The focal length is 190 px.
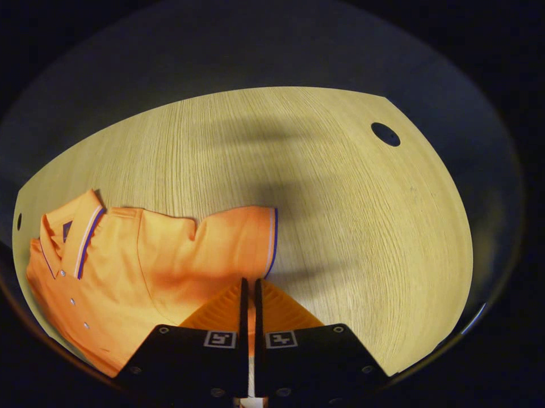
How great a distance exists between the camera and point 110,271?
12.2cm

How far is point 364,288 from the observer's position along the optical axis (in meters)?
0.15

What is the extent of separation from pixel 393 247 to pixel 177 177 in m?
0.25

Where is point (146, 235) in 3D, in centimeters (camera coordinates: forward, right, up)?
(14.7, -12.4, -3.6)

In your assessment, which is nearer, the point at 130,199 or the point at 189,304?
the point at 189,304

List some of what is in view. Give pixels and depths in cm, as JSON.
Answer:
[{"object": "sleeve", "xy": [235, 244], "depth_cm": 15.2}, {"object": "table", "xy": [337, 199], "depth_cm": 18.0}, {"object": "shirt", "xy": [122, 271], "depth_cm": 12.6}]

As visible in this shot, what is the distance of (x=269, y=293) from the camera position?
0.12 m

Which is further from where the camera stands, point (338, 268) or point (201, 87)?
point (201, 87)

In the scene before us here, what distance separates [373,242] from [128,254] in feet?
0.83

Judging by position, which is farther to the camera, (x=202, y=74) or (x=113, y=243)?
(x=202, y=74)

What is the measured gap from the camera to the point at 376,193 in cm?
18.9

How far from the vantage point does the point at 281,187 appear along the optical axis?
0.18 meters

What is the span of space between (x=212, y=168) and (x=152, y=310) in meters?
0.18

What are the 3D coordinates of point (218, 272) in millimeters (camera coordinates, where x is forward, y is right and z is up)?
(142, -45, -67)

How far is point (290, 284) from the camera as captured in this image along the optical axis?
14.4 centimetres

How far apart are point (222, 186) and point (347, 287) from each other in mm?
166

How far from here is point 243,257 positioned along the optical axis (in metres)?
0.15

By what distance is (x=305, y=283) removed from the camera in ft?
0.48
